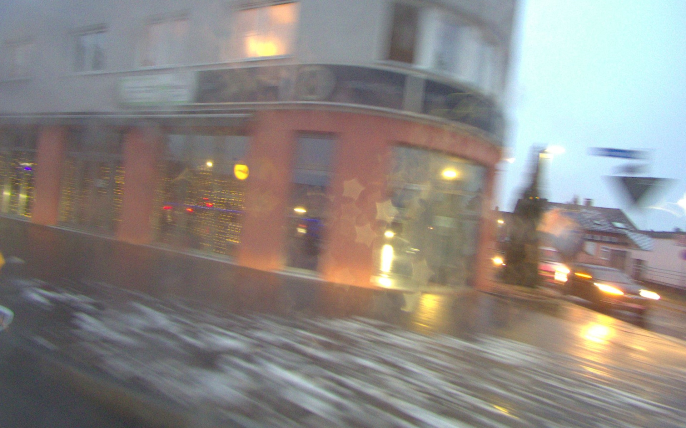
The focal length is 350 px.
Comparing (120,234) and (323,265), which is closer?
(323,265)

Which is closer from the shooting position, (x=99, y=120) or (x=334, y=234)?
(x=334, y=234)

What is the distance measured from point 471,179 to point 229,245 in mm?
5693

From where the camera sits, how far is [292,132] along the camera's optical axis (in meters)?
7.24

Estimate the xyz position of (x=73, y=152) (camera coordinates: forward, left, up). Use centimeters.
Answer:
(1041, 802, 203)

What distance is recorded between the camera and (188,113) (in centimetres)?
808

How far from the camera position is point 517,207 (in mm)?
9986

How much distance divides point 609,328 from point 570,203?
33698 mm

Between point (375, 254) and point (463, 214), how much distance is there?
2.43 meters

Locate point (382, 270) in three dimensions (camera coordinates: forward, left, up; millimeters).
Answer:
(7062, -760, -904)

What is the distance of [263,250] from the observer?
292 inches

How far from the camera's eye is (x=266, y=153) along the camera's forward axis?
293 inches

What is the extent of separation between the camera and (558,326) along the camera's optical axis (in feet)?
22.8

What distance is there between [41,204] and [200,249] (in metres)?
6.34

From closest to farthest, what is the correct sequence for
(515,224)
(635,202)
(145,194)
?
(635,202) → (145,194) → (515,224)

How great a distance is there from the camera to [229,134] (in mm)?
7940

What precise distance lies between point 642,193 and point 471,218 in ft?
10.7

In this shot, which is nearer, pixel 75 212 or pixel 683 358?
pixel 683 358

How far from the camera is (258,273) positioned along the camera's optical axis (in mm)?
7300

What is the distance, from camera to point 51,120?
10078mm

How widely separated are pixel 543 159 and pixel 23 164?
1597 centimetres

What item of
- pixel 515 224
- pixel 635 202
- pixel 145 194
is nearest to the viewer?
pixel 635 202

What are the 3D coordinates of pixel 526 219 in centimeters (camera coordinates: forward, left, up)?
(972, -502, 11)
